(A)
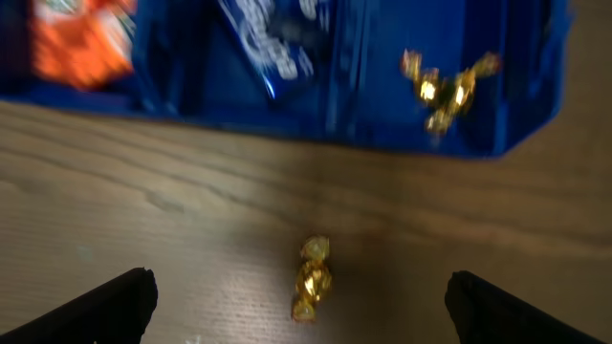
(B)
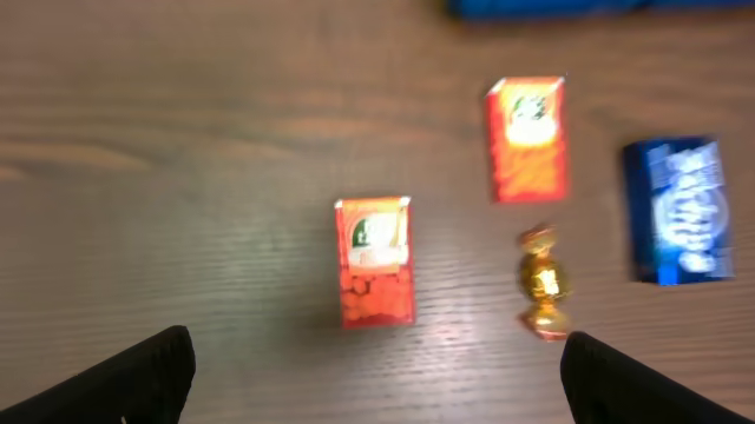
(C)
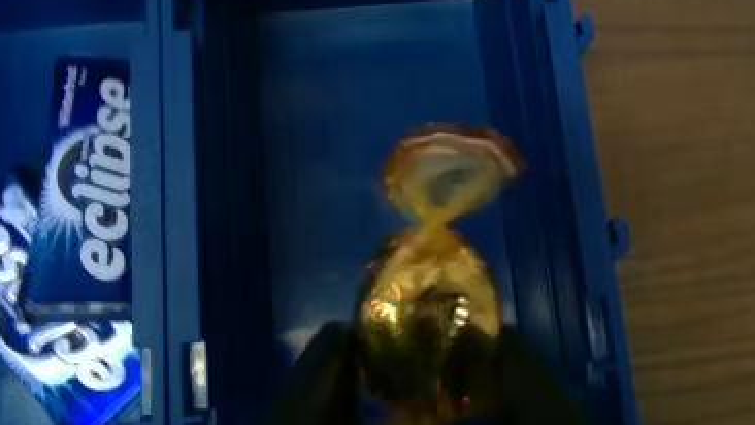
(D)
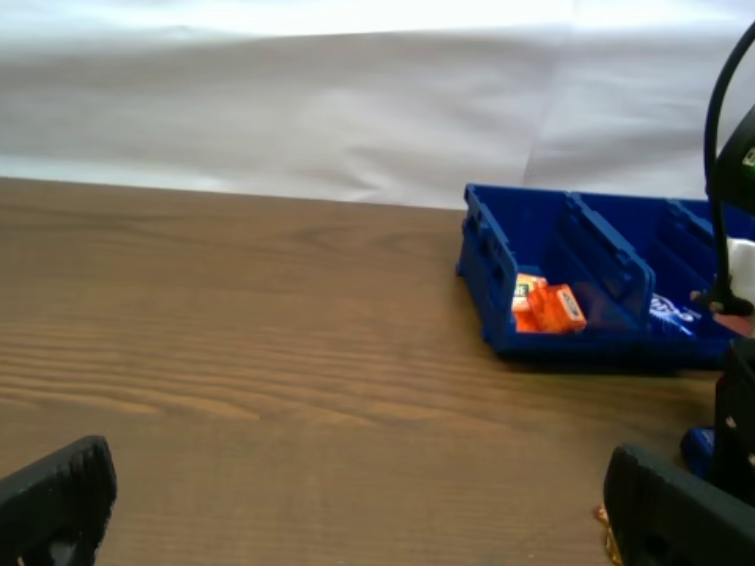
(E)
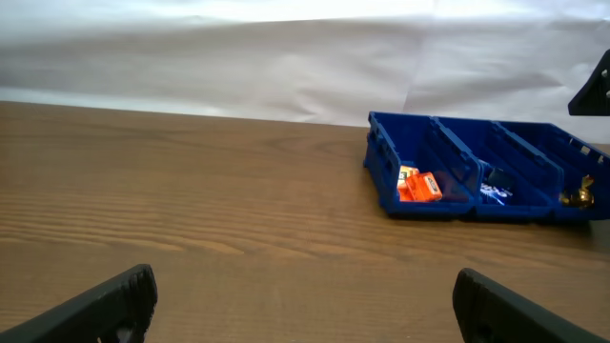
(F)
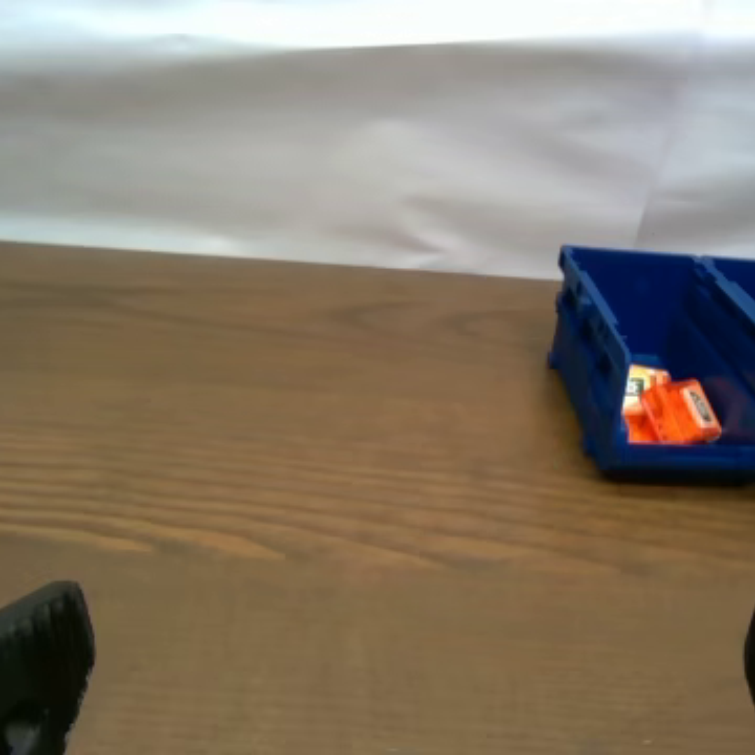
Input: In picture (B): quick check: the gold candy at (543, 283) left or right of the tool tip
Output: right
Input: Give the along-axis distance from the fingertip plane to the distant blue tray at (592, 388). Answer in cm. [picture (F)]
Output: ~29.0 centimeters
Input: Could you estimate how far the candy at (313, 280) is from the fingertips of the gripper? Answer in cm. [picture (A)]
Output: ~10.6 centimeters
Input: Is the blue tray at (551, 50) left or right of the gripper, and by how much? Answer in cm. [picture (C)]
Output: 2.7 centimeters to the right
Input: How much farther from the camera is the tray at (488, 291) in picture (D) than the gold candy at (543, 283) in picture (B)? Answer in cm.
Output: 19.7 centimeters
